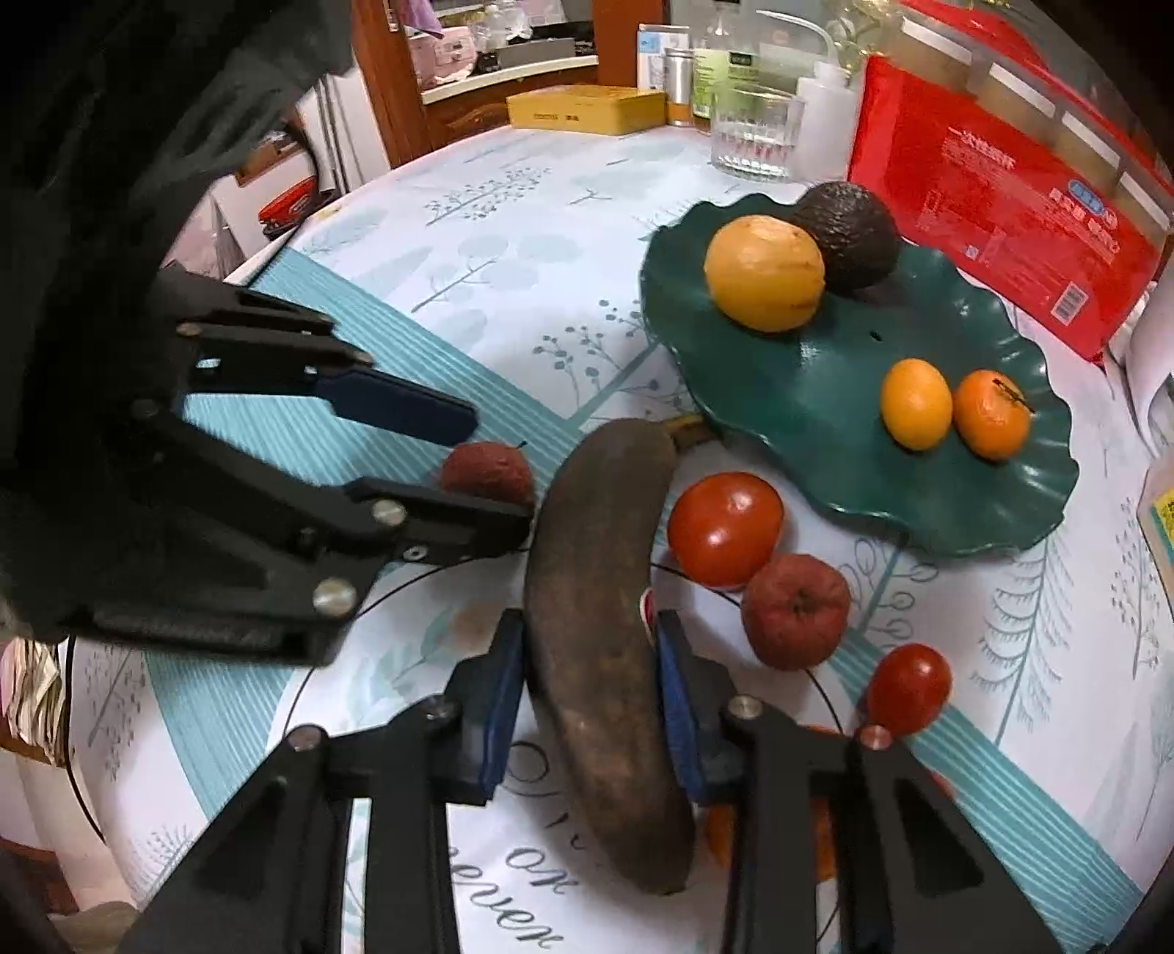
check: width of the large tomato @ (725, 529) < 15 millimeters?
no
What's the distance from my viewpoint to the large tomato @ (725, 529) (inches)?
5
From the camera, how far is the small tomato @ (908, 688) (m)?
0.09
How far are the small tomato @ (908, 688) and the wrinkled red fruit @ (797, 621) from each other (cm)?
4
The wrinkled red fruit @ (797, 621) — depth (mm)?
103
